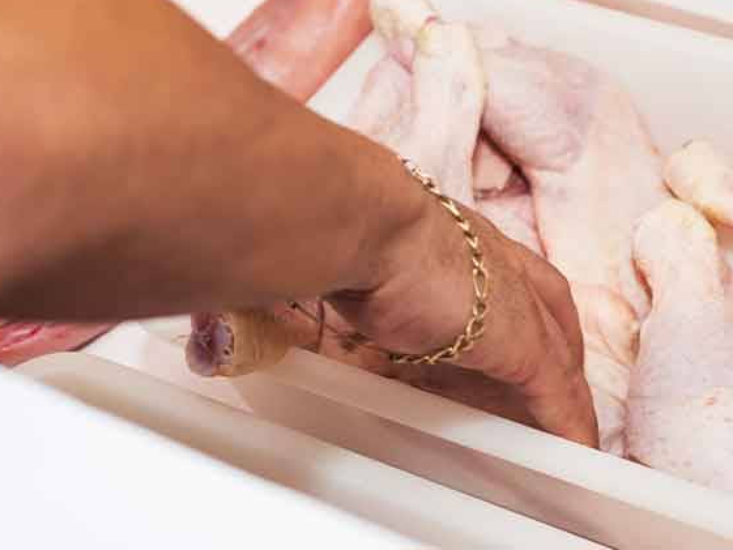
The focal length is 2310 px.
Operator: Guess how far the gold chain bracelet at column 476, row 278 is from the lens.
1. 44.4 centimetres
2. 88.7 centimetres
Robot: 2
